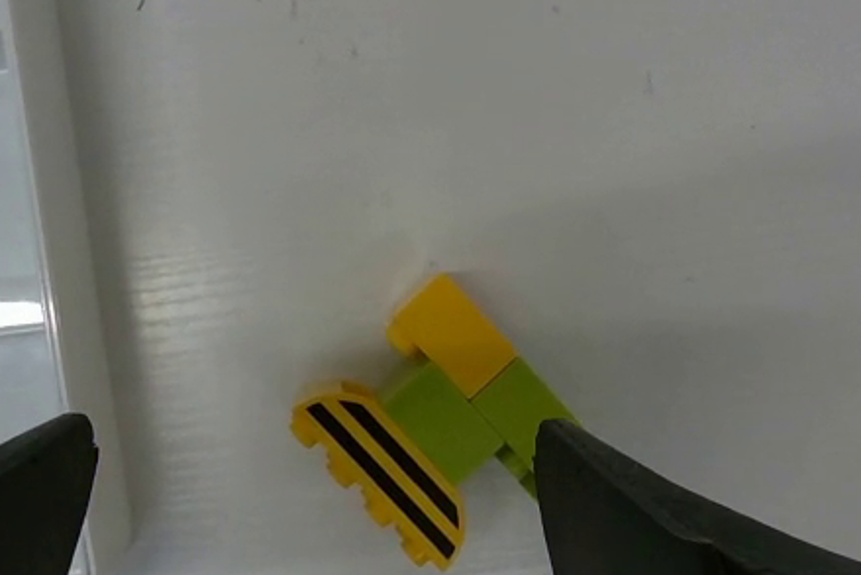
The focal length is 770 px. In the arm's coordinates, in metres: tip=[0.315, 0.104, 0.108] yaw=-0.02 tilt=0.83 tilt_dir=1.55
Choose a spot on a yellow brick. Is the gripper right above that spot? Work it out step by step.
Yellow brick: at (438, 326)
Where the gripper would land: (321, 396)
Offset right in the picture ~ 0.033 m
Offset up in the picture ~ 0.020 m
Picture right, in the arm's axes = (cos(yaw), sin(yaw)) = (cos(-0.02), sin(-0.02)) = (1.000, -0.020)
Picture up, in the arm's axes = (-sin(yaw), cos(yaw)) = (0.020, 1.000)
Move = offset right * picture right + offset up * picture up = 0.033 * (1.000, -0.020) + 0.020 * (0.020, 1.000) = (0.033, 0.019) m
Goal = tip + move = (0.315, 0.104) + (0.033, 0.019) = (0.348, 0.123) m
Length of the move = sqrt(0.033**2 + 0.019**2) = 0.038 m
Lined up (within 0.02 m)? 0.038 >= 0.02, so no
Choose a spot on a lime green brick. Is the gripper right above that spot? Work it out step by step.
Lime green brick: at (426, 405)
Where the gripper would land: (321, 396)
Offset right in the picture ~ 0.029 m
Offset up in the picture ~ -0.002 m
Picture right, in the arm's axes = (cos(yaw), sin(yaw)) = (cos(-0.02), sin(-0.02)) = (1.000, -0.020)
Picture up, in the arm's axes = (-sin(yaw), cos(yaw)) = (0.020, 1.000)
Move = offset right * picture right + offset up * picture up = 0.029 * (1.000, -0.020) + (-0.002) * (0.020, 1.000) = (0.029, -0.003) m
Goal = tip + move = (0.315, 0.104) + (0.029, -0.003) = (0.344, 0.101) m
Length of the move = sqrt(0.029**2 + (-0.003)**2) = 0.029 m
Lined up (within 0.02 m)? 0.029 >= 0.02, so no
